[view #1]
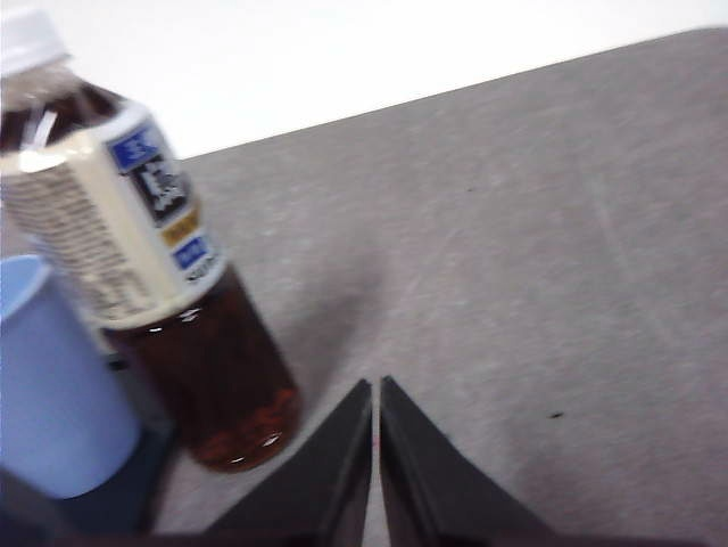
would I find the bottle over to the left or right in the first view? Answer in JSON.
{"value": "left"}
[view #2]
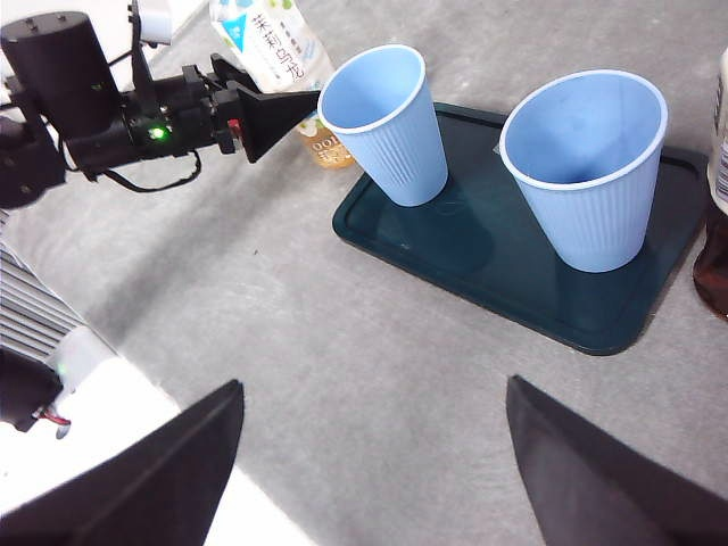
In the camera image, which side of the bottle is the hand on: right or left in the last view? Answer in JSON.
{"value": "left"}
